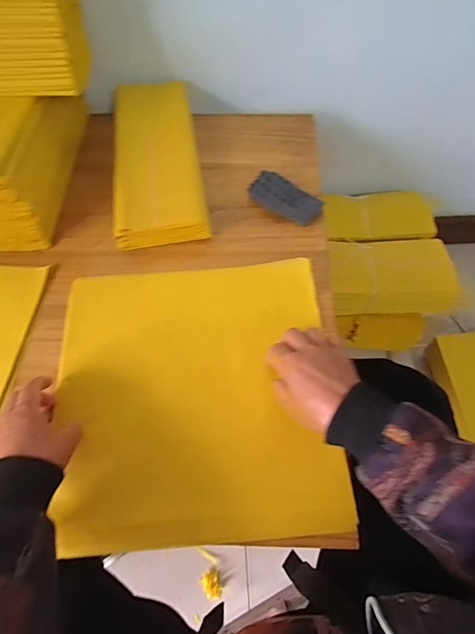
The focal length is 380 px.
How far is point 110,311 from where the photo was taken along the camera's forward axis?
47.6 centimetres

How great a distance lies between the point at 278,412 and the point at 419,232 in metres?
0.604

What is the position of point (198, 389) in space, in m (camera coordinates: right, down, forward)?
(-0.045, 0.083, 0.433)

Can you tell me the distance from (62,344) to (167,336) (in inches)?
5.32

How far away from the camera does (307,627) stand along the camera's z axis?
310mm

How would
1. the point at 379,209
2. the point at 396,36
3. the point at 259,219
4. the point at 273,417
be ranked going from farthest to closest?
the point at 396,36 → the point at 379,209 → the point at 259,219 → the point at 273,417

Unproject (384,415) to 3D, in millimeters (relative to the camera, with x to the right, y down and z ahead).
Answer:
(135, 91, 345)

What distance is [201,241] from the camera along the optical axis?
54.4cm

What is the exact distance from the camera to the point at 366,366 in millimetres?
519

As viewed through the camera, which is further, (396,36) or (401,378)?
(396,36)

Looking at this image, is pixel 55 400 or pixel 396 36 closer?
pixel 55 400

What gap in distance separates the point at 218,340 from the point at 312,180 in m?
0.314

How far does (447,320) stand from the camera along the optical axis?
0.964 metres

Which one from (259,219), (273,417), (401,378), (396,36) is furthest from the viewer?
(396,36)

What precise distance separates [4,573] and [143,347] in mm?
239

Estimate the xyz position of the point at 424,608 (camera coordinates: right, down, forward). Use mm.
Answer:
(127, 198, 255)

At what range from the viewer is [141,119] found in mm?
582

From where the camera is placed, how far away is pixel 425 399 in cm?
47.7

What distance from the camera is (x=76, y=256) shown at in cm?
54.0

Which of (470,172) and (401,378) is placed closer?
(401,378)

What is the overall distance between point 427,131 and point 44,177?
3.194 feet

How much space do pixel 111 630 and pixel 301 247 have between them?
20.28 inches

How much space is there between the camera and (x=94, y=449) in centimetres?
40.3
